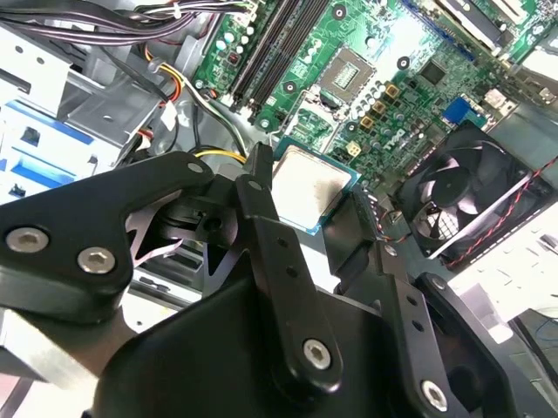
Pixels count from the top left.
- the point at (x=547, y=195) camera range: 224 mm
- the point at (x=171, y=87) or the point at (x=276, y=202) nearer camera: The point at (x=276, y=202)
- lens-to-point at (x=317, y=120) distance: 346 mm
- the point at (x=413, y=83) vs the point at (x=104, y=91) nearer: The point at (x=104, y=91)
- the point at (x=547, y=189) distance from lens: 226 mm
